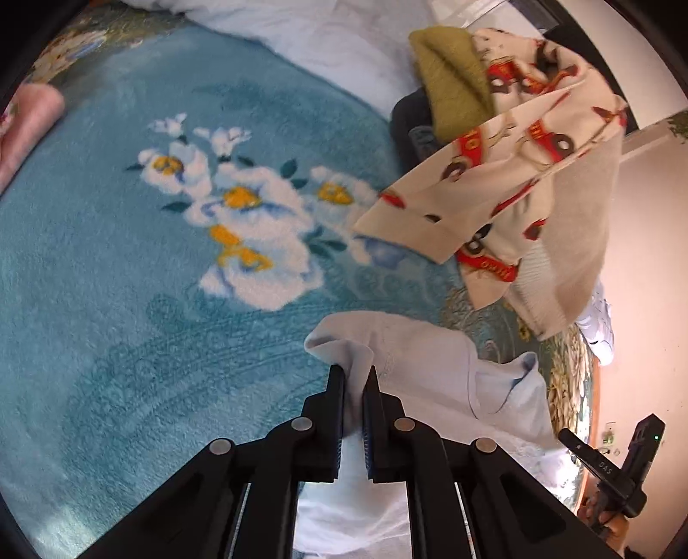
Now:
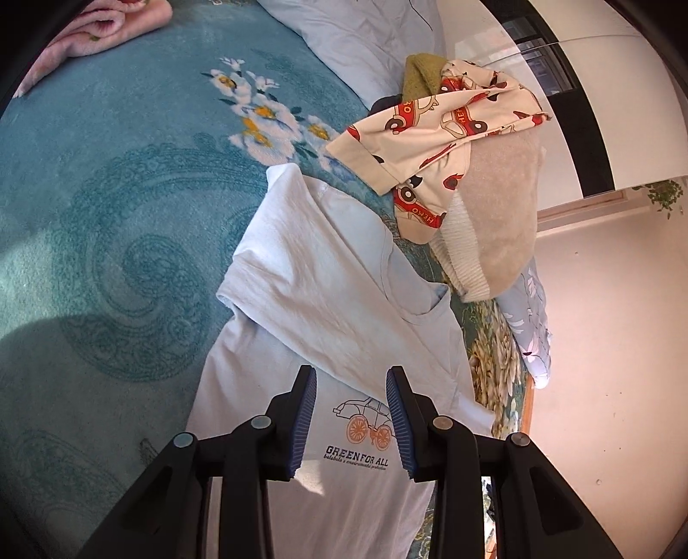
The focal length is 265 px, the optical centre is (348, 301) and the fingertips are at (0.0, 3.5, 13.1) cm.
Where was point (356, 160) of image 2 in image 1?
[404, 230]
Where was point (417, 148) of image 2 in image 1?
[487, 195]
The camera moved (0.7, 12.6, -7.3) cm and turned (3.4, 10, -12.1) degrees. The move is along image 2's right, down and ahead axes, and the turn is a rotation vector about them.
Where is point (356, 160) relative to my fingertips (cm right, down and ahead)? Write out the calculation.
Match in image 1: (404, 230)
Lens distortion: too large to triangulate
Depth by eye ≈ 27.3 cm
Right of the camera ≈ 0.9 cm
Down from the camera ≈ -16.1 cm
From the fingertips = (right, down, depth) − fingertips = (0.9, -16.1, 27.3) − (0.0, 3.5, 13.1) = (0.9, -19.6, 14.2) cm
Between the fingers? no
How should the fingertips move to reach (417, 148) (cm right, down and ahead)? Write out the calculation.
Match in image 1: (487, 195)
Lens distortion: too large to triangulate
Depth by eye ≈ 26.0 cm
Right of the camera ≈ 8.0 cm
Down from the camera ≈ -17.5 cm
From the fingertips = (right, down, depth) − fingertips = (8.0, -17.5, 26.0) − (0.0, 3.5, 13.1) = (8.0, -21.0, 12.9) cm
Between the fingers? no
